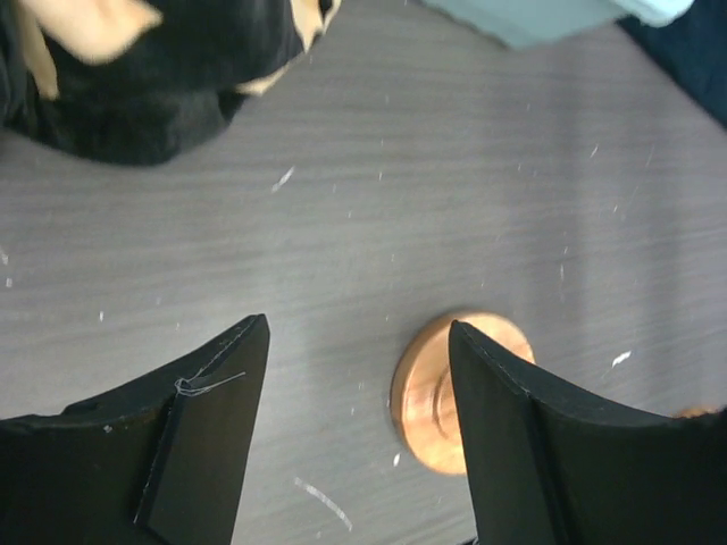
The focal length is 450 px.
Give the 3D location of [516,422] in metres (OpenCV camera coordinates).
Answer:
(0.029, 0.029, 0.085)

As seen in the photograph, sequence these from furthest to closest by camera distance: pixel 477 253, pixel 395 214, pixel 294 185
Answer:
1. pixel 477 253
2. pixel 395 214
3. pixel 294 185

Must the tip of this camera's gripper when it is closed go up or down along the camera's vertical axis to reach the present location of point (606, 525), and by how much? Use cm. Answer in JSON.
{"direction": "down", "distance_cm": 1.7}

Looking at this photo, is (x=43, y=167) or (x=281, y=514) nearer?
(x=43, y=167)

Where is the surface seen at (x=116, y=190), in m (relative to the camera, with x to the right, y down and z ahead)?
(-0.166, -0.056, 0.295)

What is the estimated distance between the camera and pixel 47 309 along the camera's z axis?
0.937ft

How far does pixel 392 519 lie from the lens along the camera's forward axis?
0.414 m

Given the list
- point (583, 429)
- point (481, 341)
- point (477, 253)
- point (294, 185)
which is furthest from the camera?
point (477, 253)

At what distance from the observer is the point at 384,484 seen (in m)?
0.406

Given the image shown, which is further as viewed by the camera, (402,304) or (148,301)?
(402,304)

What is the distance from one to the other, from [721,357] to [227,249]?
0.679 meters

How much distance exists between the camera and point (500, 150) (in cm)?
42.2

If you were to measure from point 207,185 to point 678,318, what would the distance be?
1.920ft

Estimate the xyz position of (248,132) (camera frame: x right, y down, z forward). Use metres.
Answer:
(-0.085, -0.104, 0.326)

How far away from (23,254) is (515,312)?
411mm

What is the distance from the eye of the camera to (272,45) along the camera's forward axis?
10.29 inches

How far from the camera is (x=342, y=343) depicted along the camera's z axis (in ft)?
1.230

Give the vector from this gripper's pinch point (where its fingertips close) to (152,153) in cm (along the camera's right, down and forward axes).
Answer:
(-12.8, -9.1, 12.3)

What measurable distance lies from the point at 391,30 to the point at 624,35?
0.287 m

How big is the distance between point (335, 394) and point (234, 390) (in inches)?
10.83

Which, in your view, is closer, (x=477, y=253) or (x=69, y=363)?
(x=69, y=363)

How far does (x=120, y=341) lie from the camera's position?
30.5 cm

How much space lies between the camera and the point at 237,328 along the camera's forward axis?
131mm

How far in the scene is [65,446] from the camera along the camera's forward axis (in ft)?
0.159

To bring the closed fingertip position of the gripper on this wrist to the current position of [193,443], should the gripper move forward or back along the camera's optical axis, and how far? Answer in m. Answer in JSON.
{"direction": "back", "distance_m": 0.064}

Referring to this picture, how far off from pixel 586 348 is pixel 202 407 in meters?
0.502

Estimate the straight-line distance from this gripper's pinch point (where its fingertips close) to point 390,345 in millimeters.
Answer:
251
